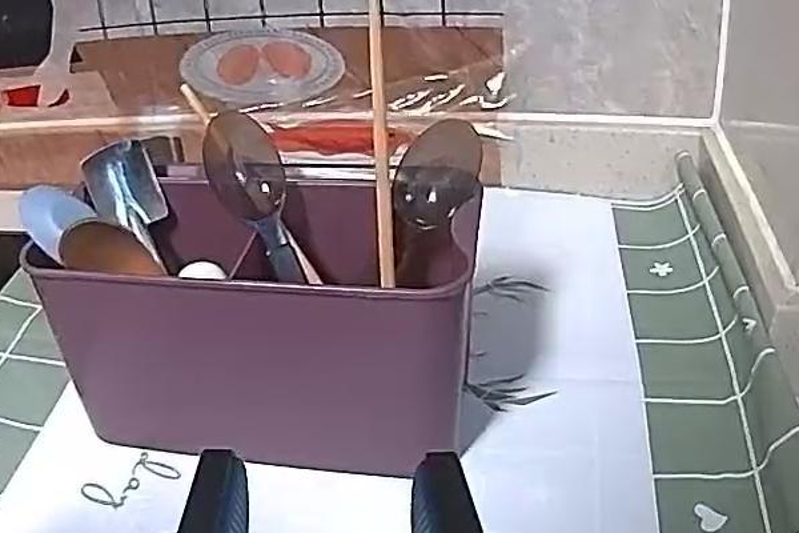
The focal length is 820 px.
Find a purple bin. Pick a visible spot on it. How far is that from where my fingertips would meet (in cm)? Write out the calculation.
Where the fingertips would meet: at (335, 493), depth ≈ 12.9 cm
Purple bin: at (342, 380), depth ≈ 32.9 cm
Ahead = object depth - fingertip depth = 32.9 - 12.9 = 20.0 cm
Right of the fingertips ≈ 0.5 cm
Down from the fingertips ≈ 0.9 cm
Straight-line distance = sqrt(ahead^2 + right^2 + down^2) = sqrt(20.0^2 + 0.5^2 + 0.9^2) = 20.0 cm
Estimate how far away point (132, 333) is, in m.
0.339
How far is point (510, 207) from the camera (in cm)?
54.6
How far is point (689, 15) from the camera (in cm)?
48.0
